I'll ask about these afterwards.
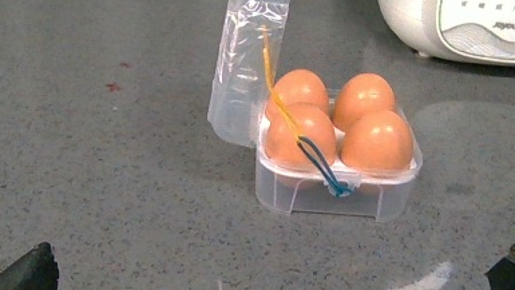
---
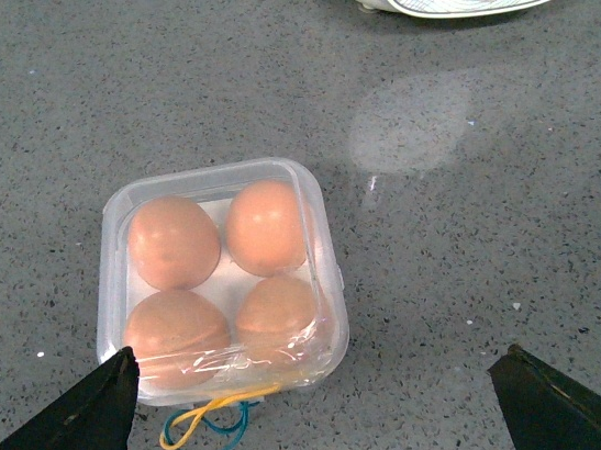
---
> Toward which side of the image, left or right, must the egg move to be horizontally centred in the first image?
left
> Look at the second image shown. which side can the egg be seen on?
left
